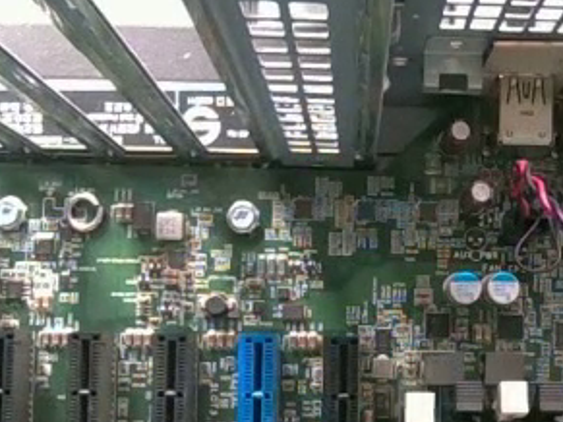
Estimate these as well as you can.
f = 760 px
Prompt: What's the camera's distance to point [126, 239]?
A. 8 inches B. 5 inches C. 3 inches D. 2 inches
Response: A

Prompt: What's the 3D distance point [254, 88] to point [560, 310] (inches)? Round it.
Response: 4 inches

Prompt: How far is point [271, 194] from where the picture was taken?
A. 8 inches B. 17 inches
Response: A

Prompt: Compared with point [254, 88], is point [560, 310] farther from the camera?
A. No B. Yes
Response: B

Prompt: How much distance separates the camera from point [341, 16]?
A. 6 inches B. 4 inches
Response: B

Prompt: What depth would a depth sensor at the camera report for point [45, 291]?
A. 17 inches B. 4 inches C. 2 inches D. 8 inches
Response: D

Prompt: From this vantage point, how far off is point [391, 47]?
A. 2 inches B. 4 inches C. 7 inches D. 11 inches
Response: C

